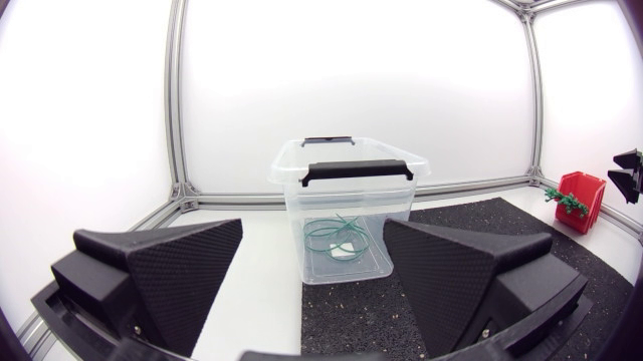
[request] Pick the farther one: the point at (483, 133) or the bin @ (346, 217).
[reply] The point at (483, 133).
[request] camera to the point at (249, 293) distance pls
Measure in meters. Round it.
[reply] Approximately 0.28 meters.
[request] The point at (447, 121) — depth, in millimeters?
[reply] Approximately 612 millimeters.
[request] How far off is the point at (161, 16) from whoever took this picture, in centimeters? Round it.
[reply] Approximately 44 centimeters.
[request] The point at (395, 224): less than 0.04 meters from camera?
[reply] Nope.
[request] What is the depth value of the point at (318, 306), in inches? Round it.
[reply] Approximately 10 inches.
